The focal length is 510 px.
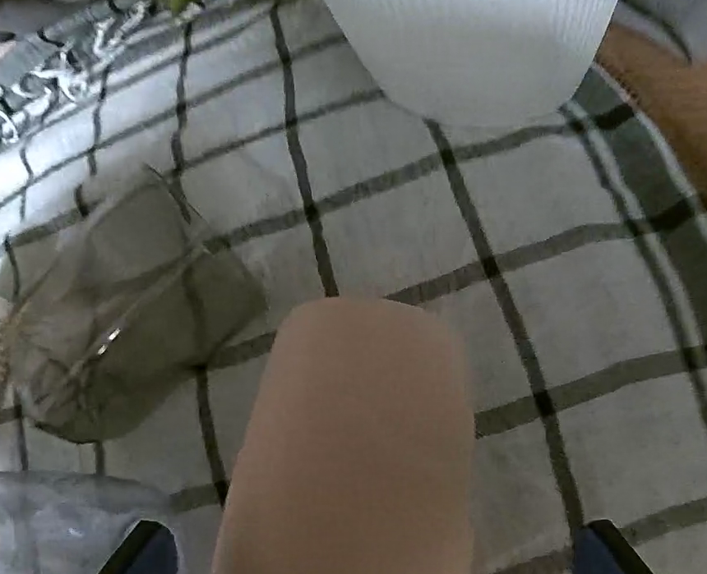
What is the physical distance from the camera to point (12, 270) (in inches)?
10.09

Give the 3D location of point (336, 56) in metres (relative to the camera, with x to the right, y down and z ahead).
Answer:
(-0.010, -0.125, 0.252)

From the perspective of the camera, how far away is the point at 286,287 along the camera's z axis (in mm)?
202

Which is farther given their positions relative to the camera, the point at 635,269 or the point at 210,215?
the point at 210,215

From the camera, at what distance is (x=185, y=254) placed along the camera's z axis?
0.517 ft

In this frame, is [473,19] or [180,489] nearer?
[473,19]

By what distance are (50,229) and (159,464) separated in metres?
0.164

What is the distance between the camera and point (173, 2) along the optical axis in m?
0.133

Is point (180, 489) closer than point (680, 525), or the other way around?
point (680, 525)

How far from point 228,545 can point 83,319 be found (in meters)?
0.098

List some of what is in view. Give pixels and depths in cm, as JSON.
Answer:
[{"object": "pink cup", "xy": [344, 517], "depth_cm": 10.2}, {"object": "checked cloth", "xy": [612, 345], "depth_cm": 16.1}]

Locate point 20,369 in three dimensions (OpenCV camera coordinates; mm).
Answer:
(-125, 25, 159)

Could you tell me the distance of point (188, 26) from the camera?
290 mm

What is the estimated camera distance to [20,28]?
10.88 inches

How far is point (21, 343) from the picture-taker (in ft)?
0.536

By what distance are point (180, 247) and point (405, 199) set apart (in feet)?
0.303

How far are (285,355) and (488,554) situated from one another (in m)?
0.093

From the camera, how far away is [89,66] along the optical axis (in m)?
0.295
